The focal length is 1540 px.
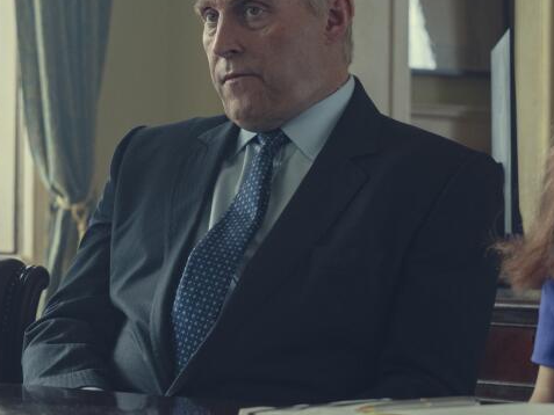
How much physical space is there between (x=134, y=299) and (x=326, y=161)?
383 mm

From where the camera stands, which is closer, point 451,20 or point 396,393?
point 396,393

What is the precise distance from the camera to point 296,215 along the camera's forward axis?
2343 millimetres

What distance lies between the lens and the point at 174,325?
2.38m

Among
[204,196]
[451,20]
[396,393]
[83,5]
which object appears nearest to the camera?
[396,393]

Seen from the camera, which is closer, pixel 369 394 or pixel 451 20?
pixel 369 394

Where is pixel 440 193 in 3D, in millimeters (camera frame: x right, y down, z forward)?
(250, -22, 2350)

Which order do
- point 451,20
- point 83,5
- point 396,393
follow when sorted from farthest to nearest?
point 451,20 → point 83,5 → point 396,393

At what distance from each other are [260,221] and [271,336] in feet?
0.76

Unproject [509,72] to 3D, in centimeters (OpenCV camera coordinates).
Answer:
(61, -36, 409)

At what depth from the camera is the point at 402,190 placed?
2.36 m

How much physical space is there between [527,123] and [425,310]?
3.32 metres

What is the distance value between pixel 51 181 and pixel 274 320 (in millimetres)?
3542

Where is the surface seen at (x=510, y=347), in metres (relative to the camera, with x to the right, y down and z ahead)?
(0.58, 0.35, 3.83)

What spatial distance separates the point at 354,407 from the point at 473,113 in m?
6.35

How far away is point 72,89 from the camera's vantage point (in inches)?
227

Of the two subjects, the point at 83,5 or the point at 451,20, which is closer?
the point at 83,5

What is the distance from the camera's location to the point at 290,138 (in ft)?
8.29

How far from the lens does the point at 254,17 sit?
2.60 metres

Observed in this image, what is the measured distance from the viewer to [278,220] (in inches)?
92.1

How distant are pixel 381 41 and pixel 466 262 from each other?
13.6 feet

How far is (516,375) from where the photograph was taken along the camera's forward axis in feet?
12.5

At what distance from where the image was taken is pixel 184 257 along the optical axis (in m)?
2.45
